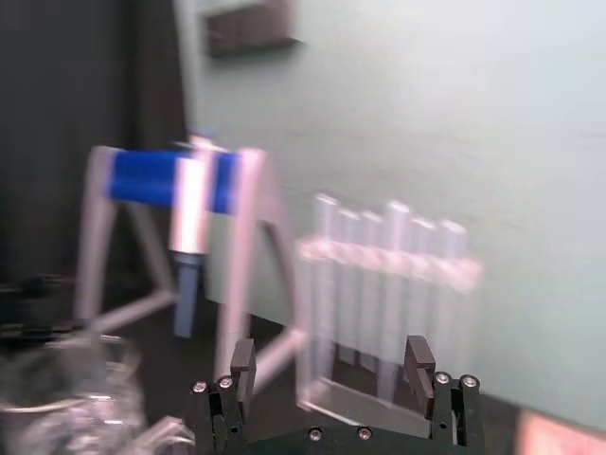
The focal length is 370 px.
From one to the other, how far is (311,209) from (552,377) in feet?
1.876

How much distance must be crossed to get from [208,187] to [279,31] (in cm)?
50.7

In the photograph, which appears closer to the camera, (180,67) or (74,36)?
(74,36)

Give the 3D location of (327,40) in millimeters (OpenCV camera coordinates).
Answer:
(50, -381, 752)

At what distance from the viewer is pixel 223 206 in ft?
1.383

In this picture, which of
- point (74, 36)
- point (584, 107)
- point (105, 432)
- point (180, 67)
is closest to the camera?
point (105, 432)

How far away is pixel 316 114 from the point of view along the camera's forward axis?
0.806 meters

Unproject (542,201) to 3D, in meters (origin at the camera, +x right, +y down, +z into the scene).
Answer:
(0.393, -0.044, 0.607)

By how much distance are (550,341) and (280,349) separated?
0.493 m

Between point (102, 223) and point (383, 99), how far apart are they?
1.770 feet

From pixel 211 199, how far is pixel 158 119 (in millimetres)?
627

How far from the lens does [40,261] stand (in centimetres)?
82.4

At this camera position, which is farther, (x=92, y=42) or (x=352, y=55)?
(x=92, y=42)

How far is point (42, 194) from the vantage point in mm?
798

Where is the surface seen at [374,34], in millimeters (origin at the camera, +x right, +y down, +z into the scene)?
(135, -364, 696)

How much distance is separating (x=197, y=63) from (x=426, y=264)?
34.55 inches

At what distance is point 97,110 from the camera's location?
841mm

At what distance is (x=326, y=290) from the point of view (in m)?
0.386

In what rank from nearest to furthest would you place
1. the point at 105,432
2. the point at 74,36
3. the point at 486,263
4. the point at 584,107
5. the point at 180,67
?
the point at 105,432, the point at 584,107, the point at 486,263, the point at 74,36, the point at 180,67

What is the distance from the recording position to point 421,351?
5.94 inches

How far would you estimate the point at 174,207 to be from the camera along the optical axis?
472 mm

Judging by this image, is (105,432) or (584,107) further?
(584,107)

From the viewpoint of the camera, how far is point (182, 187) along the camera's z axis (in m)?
0.412
